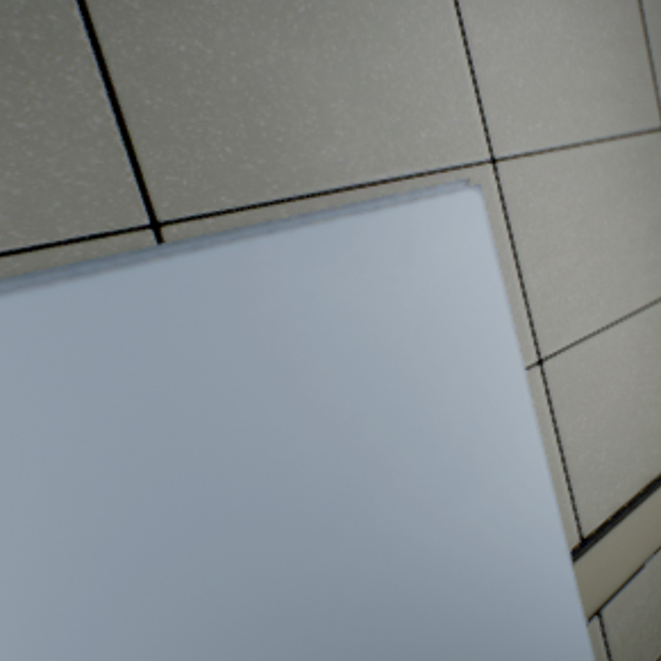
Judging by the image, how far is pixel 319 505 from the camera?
1.11m

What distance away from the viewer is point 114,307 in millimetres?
991

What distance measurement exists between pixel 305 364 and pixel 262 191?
36 cm

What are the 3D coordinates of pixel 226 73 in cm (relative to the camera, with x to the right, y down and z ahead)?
(-16, -43, 129)

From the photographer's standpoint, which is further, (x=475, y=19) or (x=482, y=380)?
(x=475, y=19)

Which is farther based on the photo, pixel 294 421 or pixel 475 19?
pixel 475 19

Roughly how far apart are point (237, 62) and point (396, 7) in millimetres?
414

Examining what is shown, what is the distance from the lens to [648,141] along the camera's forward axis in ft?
6.72

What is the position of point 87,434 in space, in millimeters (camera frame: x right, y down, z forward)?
(-286, 132, 967)

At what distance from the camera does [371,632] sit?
115 cm

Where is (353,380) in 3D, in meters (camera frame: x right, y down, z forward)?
(0.04, 0.08, 1.15)

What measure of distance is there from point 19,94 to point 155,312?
0.37 m

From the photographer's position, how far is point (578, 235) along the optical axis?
71.7 inches

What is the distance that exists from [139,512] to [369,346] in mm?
409

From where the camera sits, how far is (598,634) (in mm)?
1767

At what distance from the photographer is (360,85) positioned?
145cm

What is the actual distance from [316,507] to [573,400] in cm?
92

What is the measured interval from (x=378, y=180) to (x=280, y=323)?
1.61 ft

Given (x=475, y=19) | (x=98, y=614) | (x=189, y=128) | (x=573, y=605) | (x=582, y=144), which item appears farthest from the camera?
(x=582, y=144)

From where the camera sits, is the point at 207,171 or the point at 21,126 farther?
the point at 207,171

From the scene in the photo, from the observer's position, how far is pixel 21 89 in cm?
112

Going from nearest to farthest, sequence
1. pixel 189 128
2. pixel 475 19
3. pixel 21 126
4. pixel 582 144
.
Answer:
pixel 21 126
pixel 189 128
pixel 475 19
pixel 582 144

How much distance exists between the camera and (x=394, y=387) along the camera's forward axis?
1189 millimetres
